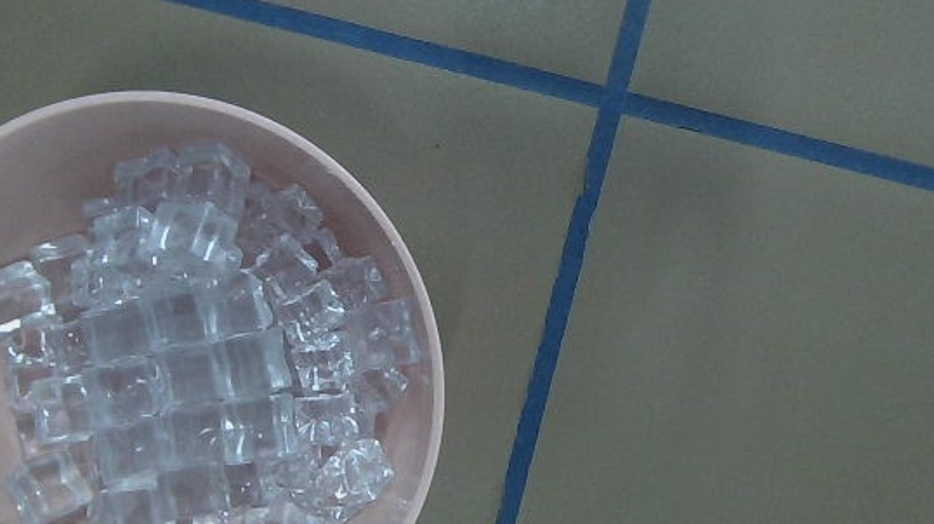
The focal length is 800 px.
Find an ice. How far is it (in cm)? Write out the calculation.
Pixel: (9, 294)
Edges: (2, 267), (20, 319)
Span in the image = √((20 − 2)² + (319 − 267)²) = 55 px
Physical span ≈ 2.1 cm
Depth = focal length × physical span ÷ span in the image = 800 × 2.1 ÷ 55 = 30.5 cm
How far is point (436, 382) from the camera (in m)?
0.275
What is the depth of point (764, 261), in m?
0.361
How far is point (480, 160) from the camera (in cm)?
36.1
